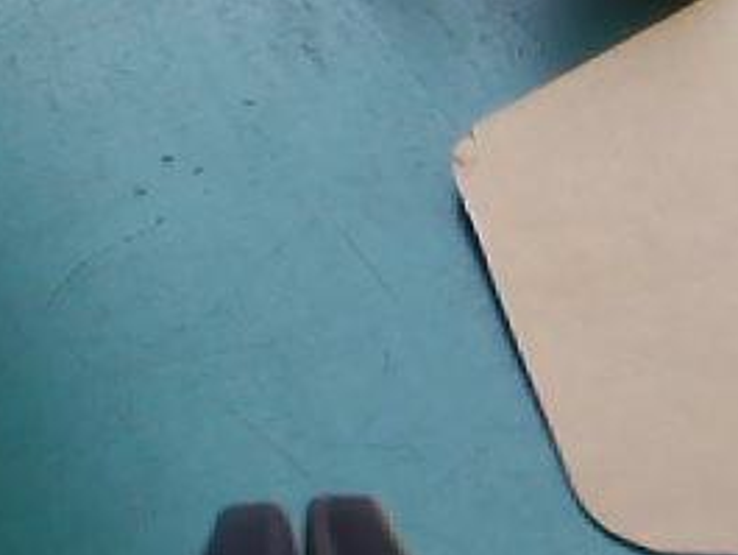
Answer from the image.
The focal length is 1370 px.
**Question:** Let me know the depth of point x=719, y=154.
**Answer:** 36.1 centimetres

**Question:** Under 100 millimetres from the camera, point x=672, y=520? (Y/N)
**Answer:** N

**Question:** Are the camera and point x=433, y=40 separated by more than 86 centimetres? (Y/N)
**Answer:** N

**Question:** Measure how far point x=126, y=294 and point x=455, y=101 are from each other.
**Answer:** 10.7 centimetres

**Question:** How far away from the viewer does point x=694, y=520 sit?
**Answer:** 29.5 centimetres

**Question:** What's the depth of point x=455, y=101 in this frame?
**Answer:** 38.3 centimetres

